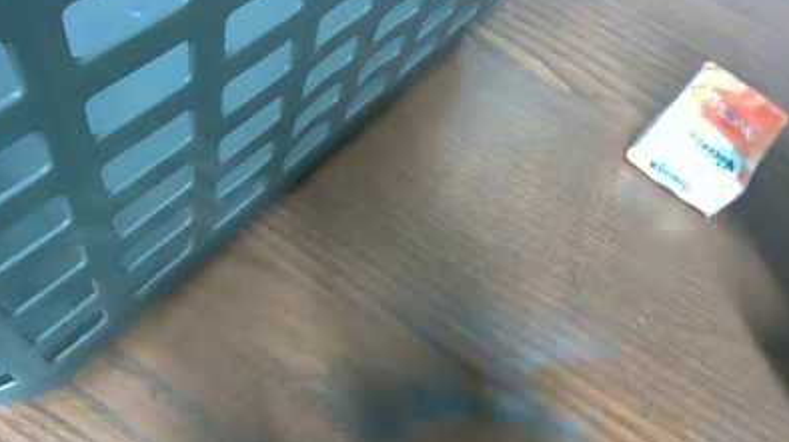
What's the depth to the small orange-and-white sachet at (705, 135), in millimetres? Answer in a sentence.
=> The small orange-and-white sachet at (705, 135) is at a depth of 324 millimetres.
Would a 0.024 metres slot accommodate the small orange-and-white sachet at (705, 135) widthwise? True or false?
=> False.
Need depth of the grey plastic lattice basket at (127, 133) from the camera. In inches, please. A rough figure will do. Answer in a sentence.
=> In camera coordinates, the grey plastic lattice basket at (127, 133) has a depth of 6 inches.
